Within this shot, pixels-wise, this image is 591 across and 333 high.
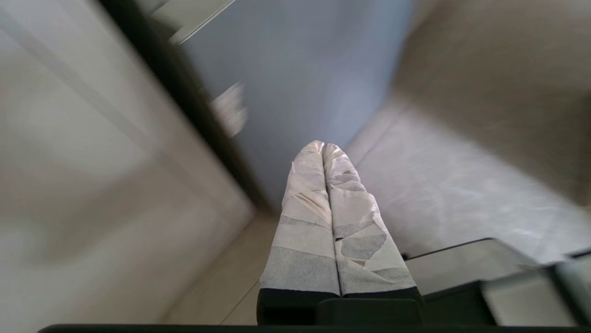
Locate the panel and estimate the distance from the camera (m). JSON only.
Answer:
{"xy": [296, 83], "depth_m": 0.509}

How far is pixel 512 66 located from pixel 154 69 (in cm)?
129.1

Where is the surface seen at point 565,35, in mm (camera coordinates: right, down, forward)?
(1058, -525, 1164)

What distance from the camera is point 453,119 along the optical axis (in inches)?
42.41

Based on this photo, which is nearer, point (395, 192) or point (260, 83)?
point (260, 83)

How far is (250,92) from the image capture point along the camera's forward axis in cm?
42.2

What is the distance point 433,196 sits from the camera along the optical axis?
981 mm

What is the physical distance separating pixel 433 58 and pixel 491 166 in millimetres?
477

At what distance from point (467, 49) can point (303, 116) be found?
947mm

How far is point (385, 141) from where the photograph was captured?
1067 millimetres

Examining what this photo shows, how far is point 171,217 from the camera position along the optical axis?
59.6 centimetres

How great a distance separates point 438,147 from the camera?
3.417 feet

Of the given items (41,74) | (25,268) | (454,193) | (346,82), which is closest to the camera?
(41,74)

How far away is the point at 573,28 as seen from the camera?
117.2cm

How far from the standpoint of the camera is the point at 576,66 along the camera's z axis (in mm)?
1113

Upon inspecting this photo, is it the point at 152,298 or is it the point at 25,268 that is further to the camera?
the point at 152,298

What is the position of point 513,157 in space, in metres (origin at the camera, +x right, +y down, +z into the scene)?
(0.738, -0.040, 1.004)

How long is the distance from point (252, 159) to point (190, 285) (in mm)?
593
